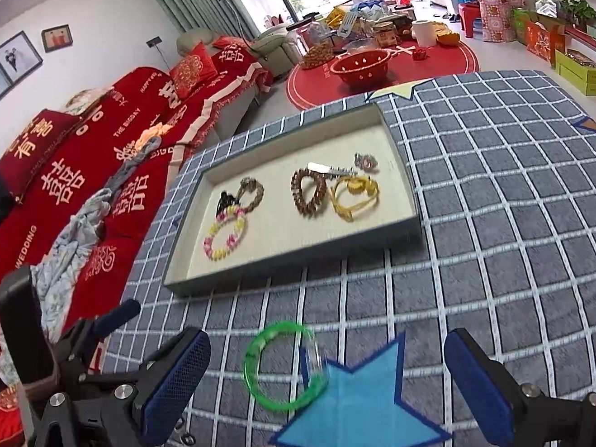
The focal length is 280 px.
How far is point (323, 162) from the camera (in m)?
0.34
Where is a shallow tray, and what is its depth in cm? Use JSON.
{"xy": [279, 238], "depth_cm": 29.7}
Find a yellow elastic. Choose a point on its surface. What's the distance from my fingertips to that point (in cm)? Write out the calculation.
Where the fingertips would meet: at (328, 329), depth ≈ 12.9 cm
Yellow elastic: at (357, 185), depth ≈ 28.8 cm
Ahead = object depth - fingertip depth = 28.8 - 12.9 = 15.9 cm
Right of the fingertips ≈ 3.2 cm
Down from the fingertips ≈ -10.8 cm
Straight-line distance = √(ahead² + right² + down²) = √(15.9² + 3.2² + (-10.8)²) = 19.5 cm
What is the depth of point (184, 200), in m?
0.46
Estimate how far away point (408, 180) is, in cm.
23.5
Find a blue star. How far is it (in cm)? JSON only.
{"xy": [360, 422], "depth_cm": 17.3}
